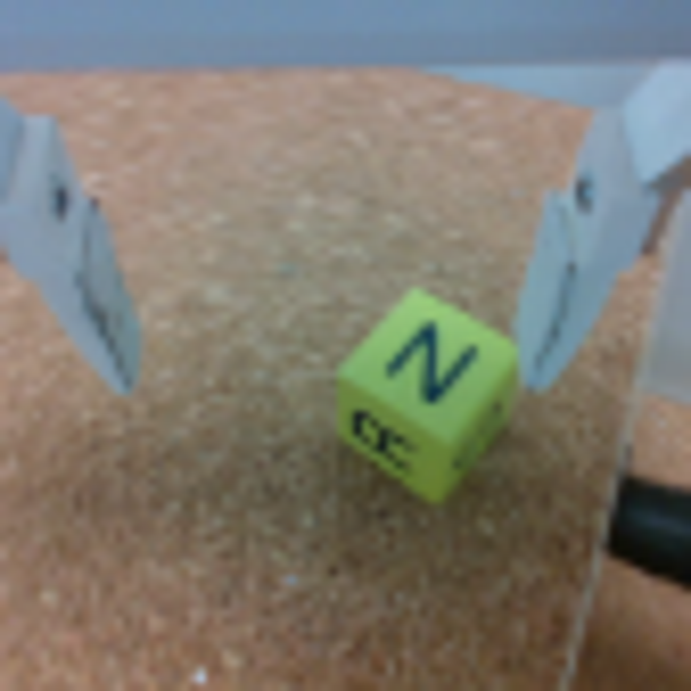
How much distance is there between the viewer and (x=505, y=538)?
8.82 inches

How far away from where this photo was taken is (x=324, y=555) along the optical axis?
22.1 cm

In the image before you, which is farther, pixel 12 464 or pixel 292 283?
pixel 292 283

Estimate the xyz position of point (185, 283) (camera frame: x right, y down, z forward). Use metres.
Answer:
(-0.053, -0.020, 0.274)

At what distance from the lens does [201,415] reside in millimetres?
245

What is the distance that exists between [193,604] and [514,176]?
0.585 feet

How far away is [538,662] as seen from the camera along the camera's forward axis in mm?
206

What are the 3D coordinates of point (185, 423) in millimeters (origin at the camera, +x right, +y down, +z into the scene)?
(-47, 22, 244)

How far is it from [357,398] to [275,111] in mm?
150

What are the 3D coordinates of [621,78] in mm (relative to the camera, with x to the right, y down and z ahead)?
(103, -104, 336)

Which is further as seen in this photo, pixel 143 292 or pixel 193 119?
pixel 193 119

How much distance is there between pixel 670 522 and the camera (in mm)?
294

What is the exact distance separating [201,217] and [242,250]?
21 mm

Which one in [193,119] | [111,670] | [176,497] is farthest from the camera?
[193,119]

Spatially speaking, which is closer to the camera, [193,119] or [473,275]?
[473,275]

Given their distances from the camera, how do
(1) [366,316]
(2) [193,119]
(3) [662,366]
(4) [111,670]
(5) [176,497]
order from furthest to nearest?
(3) [662,366] → (2) [193,119] → (1) [366,316] → (5) [176,497] → (4) [111,670]

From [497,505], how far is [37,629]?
4.66 inches

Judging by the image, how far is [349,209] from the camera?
0.293 m

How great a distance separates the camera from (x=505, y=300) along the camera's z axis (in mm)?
269

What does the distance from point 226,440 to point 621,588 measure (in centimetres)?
28.4

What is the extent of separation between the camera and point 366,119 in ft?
1.047

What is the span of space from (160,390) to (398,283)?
3.18 inches

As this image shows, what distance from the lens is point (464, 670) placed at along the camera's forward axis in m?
0.205
